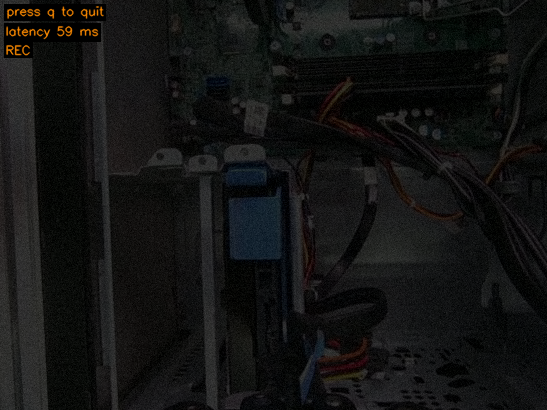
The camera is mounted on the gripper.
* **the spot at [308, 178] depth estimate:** 26.2 centimeters.
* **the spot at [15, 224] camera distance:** 34.8 centimeters.
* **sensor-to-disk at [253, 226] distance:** 17.3 centimeters.
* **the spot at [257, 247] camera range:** 17.3 centimeters.
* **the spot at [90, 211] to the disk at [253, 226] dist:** 6.6 centimeters.
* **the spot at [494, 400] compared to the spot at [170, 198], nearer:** The spot at [494, 400].
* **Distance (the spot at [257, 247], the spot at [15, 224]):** 27.8 centimeters.
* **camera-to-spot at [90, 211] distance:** 16.6 centimeters.
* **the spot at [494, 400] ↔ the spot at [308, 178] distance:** 16.5 centimeters.
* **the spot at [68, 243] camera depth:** 16.1 centimeters.
